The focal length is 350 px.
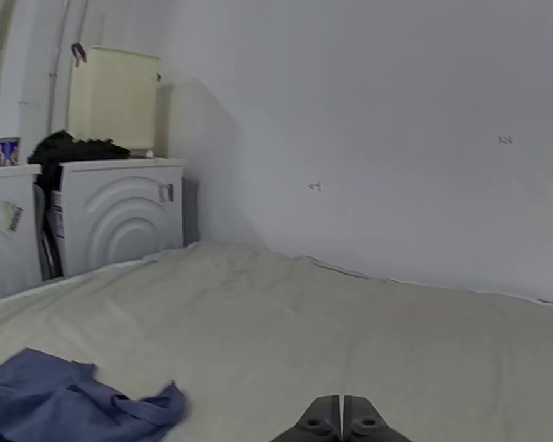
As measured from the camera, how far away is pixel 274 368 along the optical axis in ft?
1.78

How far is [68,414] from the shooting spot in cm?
37.6

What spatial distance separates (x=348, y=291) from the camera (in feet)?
3.02

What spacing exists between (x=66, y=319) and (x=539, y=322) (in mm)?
1095

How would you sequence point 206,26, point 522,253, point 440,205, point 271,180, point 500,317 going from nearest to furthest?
point 500,317
point 522,253
point 440,205
point 271,180
point 206,26

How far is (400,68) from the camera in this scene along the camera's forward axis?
1.06 metres

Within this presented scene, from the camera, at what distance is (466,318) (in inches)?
28.06

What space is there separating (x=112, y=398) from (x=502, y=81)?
1201 millimetres

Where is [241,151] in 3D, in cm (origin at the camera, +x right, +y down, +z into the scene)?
(-15.4, -29.4, 149.9)

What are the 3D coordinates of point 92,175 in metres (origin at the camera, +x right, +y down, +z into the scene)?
(-0.666, -0.166, 1.180)

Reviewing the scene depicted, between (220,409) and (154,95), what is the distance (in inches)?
60.79

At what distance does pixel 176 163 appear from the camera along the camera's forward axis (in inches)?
59.22

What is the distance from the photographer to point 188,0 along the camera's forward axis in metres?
1.65

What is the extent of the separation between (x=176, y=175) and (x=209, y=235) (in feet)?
1.07

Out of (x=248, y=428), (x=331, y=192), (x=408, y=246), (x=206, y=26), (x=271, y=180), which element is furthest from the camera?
(x=206, y=26)

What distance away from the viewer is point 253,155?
146.1 cm

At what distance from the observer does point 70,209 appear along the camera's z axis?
111.6cm

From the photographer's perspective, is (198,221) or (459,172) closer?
(459,172)

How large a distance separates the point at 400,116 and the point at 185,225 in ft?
3.80

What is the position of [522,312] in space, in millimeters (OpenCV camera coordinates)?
(615, 230, 722)

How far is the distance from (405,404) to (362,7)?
4.076 ft

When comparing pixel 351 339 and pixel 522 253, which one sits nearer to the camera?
pixel 351 339

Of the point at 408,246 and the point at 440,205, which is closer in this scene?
the point at 440,205
